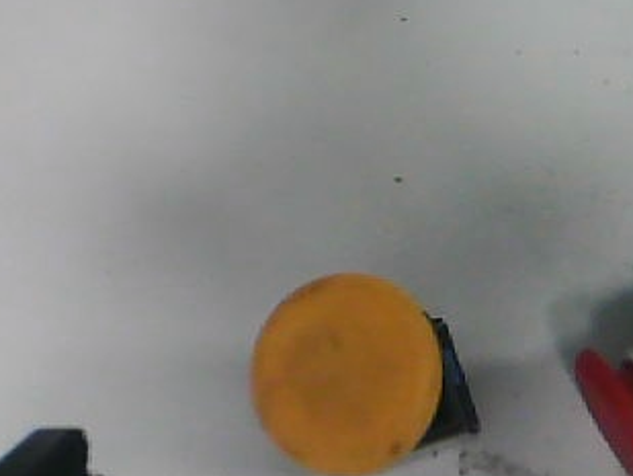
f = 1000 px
The z-distance from the camera to the spot at (250, 341) is 271 mm.
From the lens, the spot at (494, 33) is about 273 mm away.
The image puts the spot at (9, 68) at a depth of 304 mm.
Looking through the camera, the spot at (64, 179) is about 293 mm away.
Seen from the camera, the spot at (76, 372) lies at a depth of 281 mm.
From where the picture was taken, the spot at (171, 241) is about 282 mm away.
The depth at the spot at (466, 109) is 271 mm.
